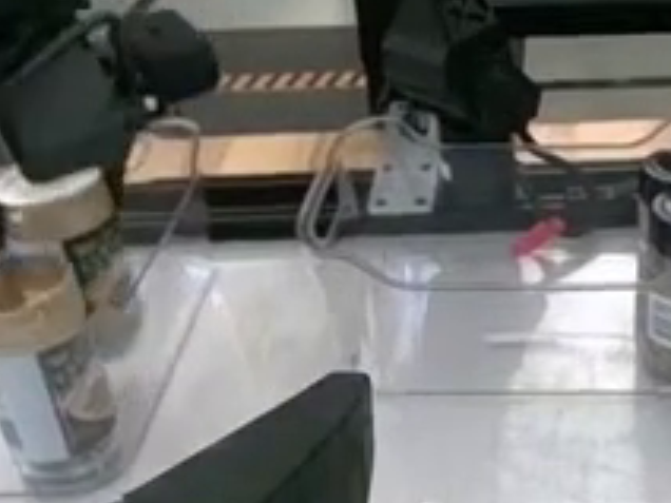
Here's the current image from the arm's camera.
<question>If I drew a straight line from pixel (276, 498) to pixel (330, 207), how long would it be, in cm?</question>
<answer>About 70.5 centimeters</answer>
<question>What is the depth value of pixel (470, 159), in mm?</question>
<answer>About 735 millimeters</answer>
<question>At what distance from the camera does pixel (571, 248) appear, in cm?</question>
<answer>About 72.1 centimeters</answer>
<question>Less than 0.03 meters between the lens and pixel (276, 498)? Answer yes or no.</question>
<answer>No</answer>
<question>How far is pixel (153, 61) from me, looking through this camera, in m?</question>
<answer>About 0.536 meters</answer>
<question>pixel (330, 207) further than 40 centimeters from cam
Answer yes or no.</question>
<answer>Yes</answer>
